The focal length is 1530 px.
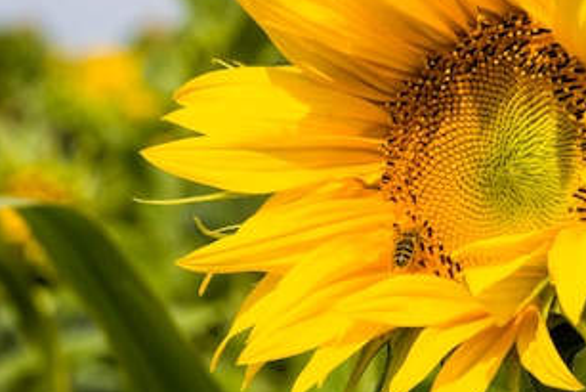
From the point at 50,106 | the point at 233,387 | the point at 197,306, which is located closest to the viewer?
the point at 233,387

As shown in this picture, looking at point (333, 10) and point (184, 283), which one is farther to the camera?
point (184, 283)

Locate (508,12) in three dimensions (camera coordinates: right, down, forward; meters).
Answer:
(0.11, -0.10, 0.79)

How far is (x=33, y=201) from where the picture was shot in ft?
4.31

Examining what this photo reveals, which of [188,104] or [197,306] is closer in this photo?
[188,104]

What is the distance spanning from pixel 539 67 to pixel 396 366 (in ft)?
0.55

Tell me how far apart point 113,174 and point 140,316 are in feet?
3.09

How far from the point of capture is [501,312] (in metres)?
0.68

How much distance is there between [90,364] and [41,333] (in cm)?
72

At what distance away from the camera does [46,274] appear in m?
2.03

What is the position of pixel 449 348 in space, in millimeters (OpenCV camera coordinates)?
(72, 70, 702)

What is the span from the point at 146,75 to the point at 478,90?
6.80 ft

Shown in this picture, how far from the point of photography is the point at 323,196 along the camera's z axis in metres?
0.82

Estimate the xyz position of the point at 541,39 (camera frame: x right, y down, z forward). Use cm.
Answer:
(13, -8, 78)

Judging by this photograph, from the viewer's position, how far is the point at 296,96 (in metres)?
0.84

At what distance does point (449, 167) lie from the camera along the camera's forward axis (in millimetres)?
813

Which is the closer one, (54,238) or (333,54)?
(333,54)

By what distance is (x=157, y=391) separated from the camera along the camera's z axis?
142 cm

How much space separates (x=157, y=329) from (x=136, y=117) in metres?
1.46

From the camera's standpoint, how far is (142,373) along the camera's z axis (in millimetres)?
1416

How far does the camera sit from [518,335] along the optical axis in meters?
0.71

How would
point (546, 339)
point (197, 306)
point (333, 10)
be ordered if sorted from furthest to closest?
point (197, 306) > point (333, 10) > point (546, 339)

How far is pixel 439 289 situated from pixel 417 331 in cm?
4
